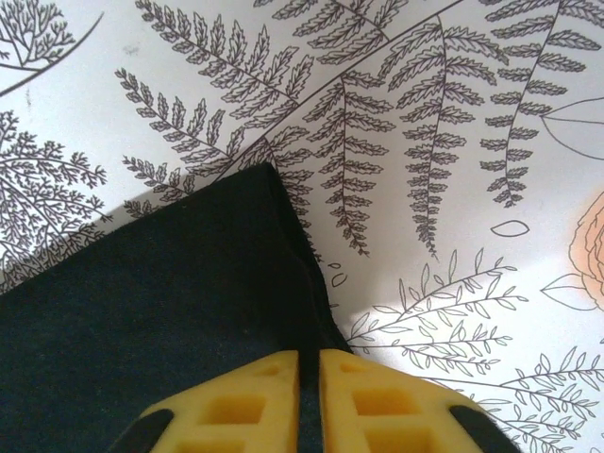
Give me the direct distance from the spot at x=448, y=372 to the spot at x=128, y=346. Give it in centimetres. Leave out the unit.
9.6

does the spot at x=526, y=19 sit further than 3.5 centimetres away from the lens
Yes.

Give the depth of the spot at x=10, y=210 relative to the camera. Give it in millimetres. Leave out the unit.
102

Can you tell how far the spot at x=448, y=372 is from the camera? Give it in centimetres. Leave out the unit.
10.9

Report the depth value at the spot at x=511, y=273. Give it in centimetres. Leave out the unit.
9.8

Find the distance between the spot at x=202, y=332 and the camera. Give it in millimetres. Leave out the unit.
106

